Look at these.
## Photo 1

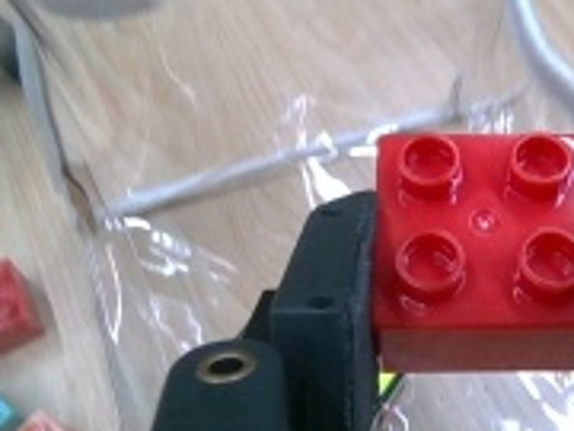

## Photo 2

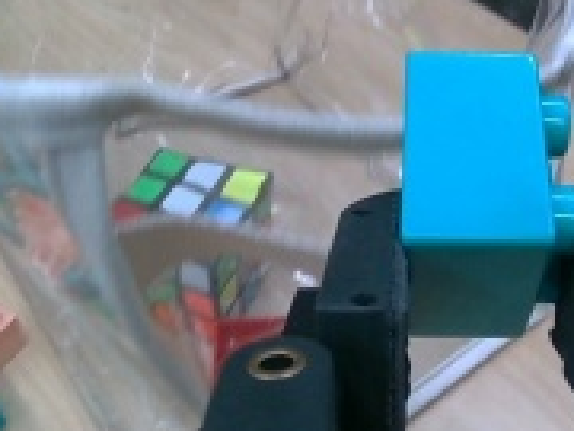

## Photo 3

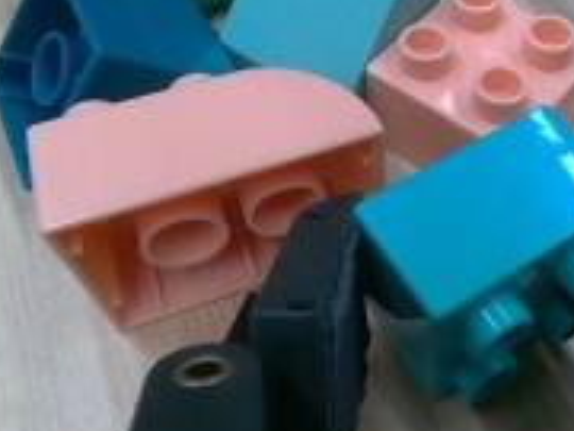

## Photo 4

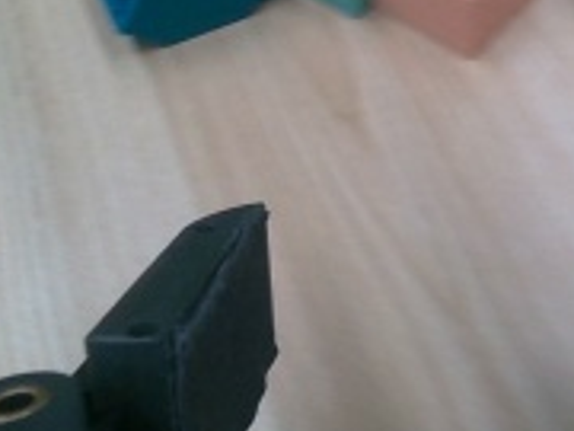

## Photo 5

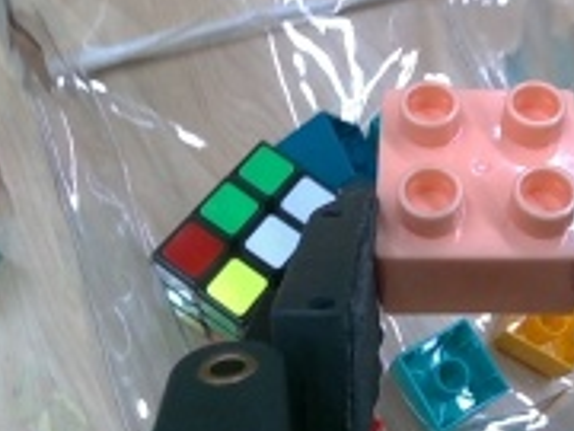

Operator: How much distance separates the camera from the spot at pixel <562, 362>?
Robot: approx. 25.5 cm
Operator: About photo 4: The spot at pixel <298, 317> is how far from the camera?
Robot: approx. 13.6 cm
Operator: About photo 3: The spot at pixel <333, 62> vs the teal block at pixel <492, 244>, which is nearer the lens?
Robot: the teal block at pixel <492, 244>
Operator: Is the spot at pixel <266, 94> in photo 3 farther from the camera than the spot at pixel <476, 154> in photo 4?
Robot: no
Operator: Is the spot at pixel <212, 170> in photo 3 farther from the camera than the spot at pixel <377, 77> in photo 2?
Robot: no
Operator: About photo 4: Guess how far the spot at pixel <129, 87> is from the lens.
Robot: approx. 17.5 cm
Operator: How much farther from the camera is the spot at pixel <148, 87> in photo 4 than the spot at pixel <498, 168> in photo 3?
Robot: 9.7 cm
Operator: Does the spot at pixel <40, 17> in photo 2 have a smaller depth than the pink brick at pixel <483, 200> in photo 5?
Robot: no
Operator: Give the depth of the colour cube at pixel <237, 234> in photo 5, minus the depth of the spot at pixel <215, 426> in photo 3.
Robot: 17.3 cm
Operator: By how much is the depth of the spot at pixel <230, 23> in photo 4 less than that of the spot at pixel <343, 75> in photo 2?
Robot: 29.4 cm
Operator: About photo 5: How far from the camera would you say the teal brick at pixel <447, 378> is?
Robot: approx. 25.4 cm
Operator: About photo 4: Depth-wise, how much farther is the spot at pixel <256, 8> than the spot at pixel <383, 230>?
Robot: approx. 4.1 cm
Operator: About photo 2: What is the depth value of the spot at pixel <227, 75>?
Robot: approx. 47.6 cm
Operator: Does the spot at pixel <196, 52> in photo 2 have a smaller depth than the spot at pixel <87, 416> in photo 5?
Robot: no
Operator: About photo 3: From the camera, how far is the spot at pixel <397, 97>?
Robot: approx. 12.1 cm
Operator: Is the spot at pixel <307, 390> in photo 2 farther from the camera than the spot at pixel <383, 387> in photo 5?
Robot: no
